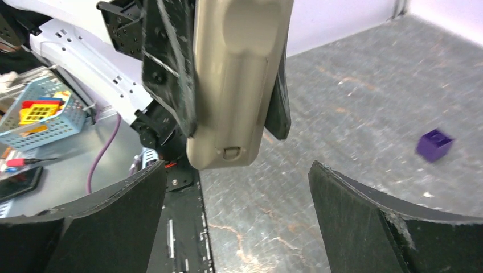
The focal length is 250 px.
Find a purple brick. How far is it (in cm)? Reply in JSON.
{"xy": [435, 143], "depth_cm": 39.0}
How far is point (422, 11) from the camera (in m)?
0.71
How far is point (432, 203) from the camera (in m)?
0.37
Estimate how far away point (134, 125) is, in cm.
45.6
